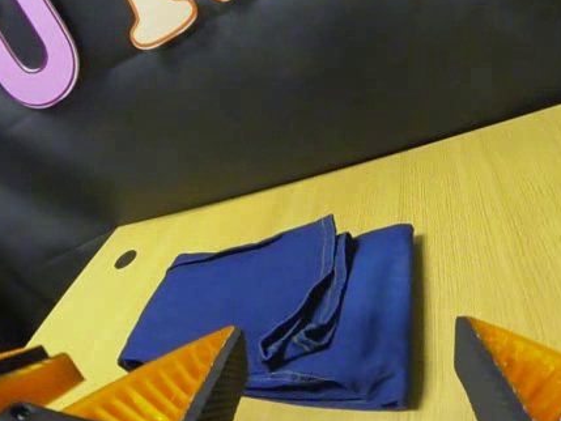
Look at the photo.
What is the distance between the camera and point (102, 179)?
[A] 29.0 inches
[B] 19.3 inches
[A] 29.0 inches

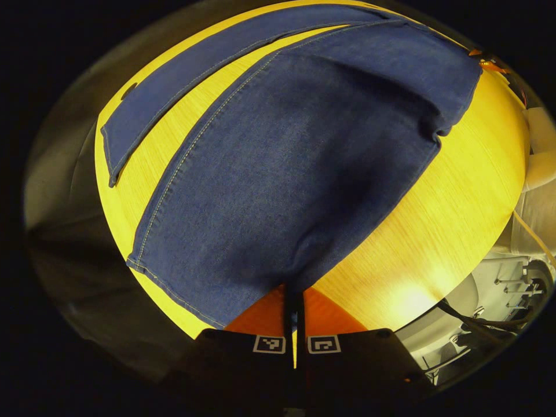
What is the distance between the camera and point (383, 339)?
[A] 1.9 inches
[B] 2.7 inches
[A] 1.9 inches

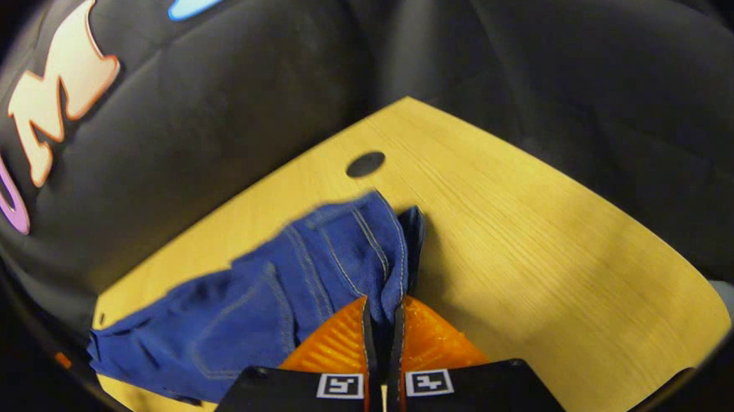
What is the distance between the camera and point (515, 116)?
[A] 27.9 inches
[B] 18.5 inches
[B] 18.5 inches

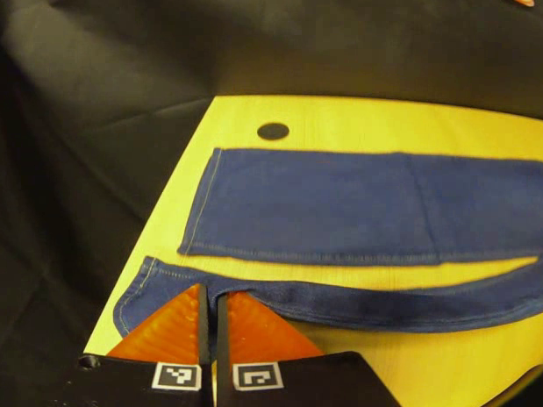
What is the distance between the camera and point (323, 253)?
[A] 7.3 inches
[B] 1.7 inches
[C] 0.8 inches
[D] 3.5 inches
[A] 7.3 inches

